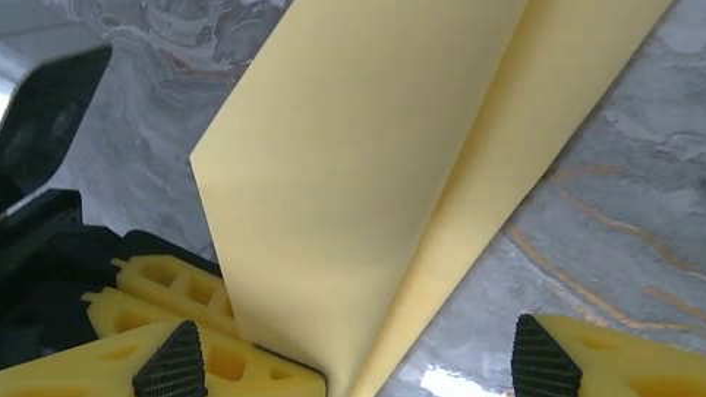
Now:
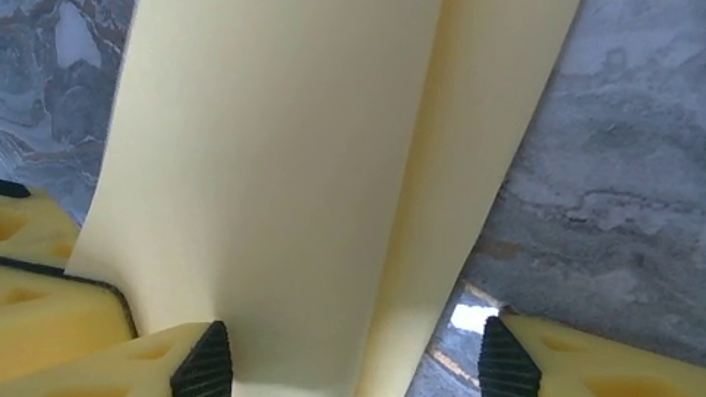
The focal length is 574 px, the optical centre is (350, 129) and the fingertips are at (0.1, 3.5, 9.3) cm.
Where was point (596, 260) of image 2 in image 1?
[671, 181]
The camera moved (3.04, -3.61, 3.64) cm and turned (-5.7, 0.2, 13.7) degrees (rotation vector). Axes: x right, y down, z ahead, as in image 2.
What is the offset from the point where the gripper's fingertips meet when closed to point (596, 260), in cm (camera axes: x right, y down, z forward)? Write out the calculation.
Same point in image 1: (671, 181)
Lens distortion: small
With the camera's turn undone = (671, 181) rotated by (5.7, -0.2, -13.7) degrees = (666, 47)
Shift in y = 47 - 260 = -213 px
Pixels from centre = 47 - 129 = -82 px
Depth = (focal length * move down - pixels from centre * move ahead) / shift = (574 * (-3.61) - (-82) * 3.64) / (-213) = (-2072.14 - (-298.48)) / (-213) = -1773.66 / (-213) = 8.3 cm
Right of the camera = (x - centre x) * depth / focal length = (596 - 350) * 8.3 / 574 = 3.6 cm
Down from the camera = (y - centre y) * depth / focal length = (260 - 129) * 8.3 / 574 = 1.9 cm
From the fingertips = (right, down, depth) - fingertips = (3.6, 1.9, 8.3) - (0.1, 3.5, 9.3) = (3.5, -1.6, -1.0) cm
Would closing now pinch that exact spot? no
